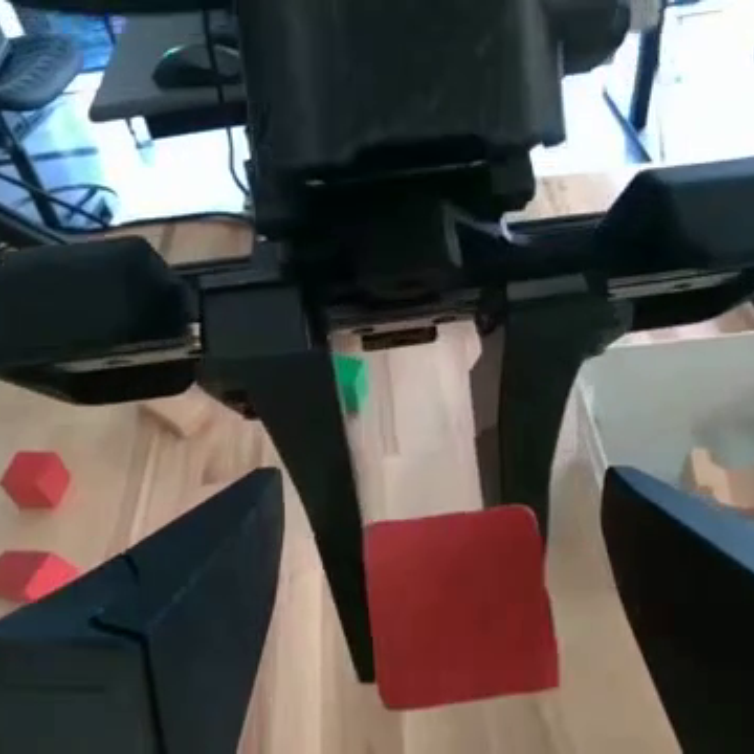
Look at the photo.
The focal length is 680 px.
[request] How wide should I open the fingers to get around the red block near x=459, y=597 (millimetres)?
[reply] 33 mm wide.
